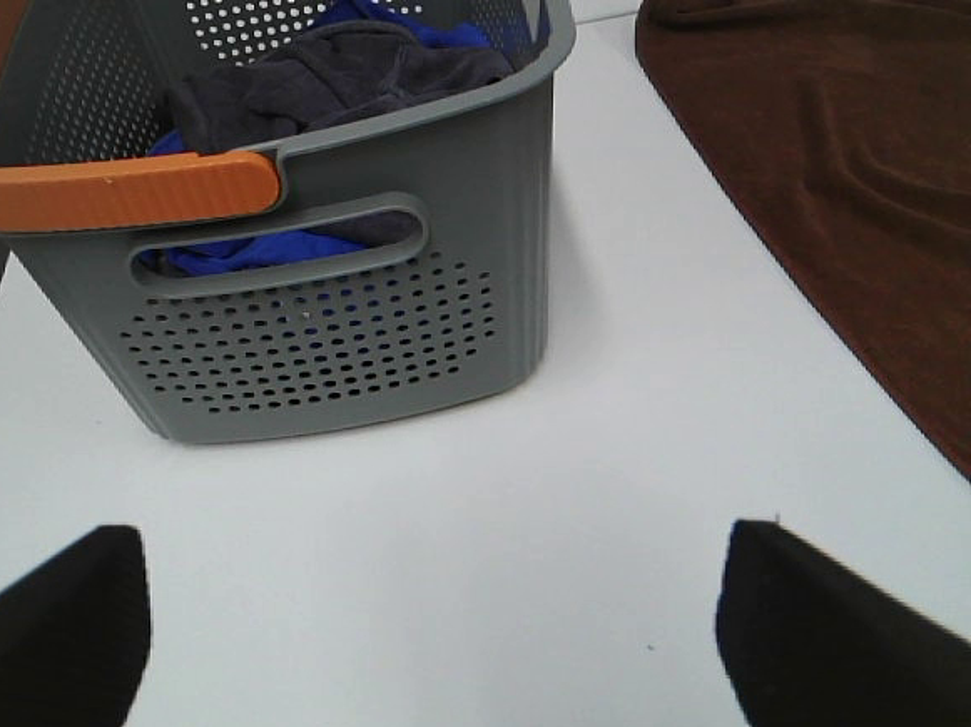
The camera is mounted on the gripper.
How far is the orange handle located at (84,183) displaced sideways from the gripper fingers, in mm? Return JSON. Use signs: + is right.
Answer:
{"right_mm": -120}
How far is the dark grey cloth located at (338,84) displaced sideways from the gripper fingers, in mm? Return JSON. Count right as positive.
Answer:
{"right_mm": -52}
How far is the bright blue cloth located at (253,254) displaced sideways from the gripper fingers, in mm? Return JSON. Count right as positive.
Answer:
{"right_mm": -80}
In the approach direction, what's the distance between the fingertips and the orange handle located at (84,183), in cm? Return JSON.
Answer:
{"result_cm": 19.6}
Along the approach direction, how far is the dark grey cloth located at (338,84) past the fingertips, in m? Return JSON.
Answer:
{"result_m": 0.437}
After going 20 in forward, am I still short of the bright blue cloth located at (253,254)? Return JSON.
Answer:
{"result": false}
